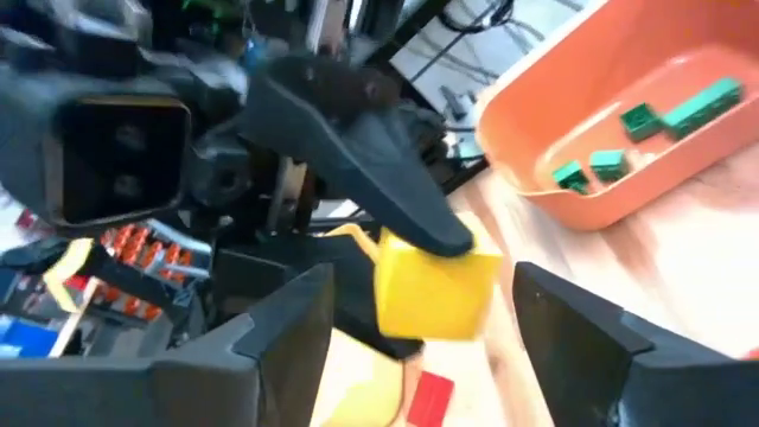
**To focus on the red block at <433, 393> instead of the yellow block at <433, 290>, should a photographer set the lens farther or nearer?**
Farther.

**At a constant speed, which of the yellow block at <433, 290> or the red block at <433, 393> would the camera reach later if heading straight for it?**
The red block.

